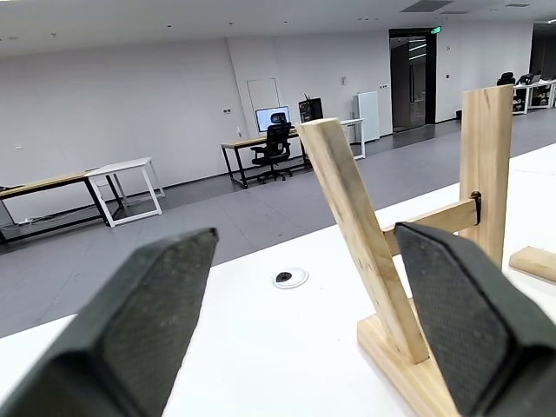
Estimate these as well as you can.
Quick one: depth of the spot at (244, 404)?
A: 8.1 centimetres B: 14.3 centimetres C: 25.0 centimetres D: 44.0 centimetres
C: 25.0 centimetres
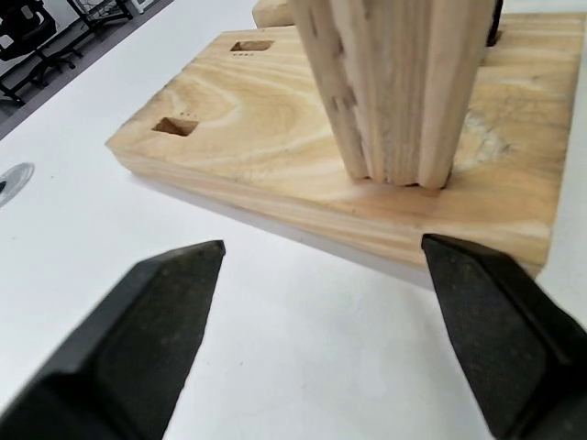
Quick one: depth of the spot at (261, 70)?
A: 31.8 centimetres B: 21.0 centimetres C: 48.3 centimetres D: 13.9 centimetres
B: 21.0 centimetres
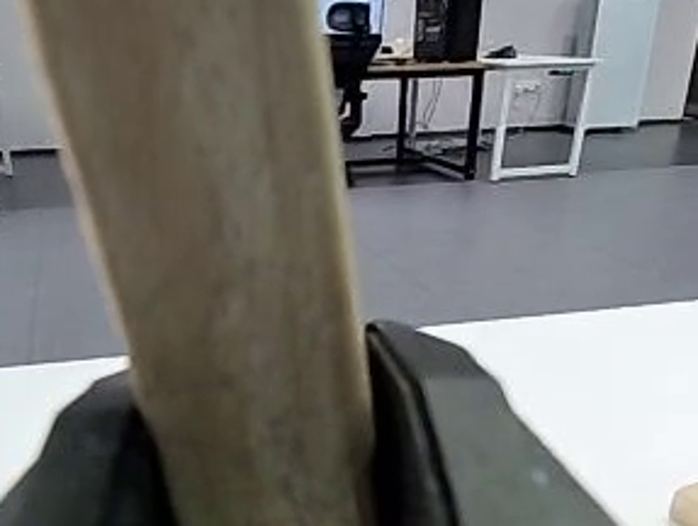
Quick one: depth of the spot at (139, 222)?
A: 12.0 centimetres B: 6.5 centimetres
B: 6.5 centimetres
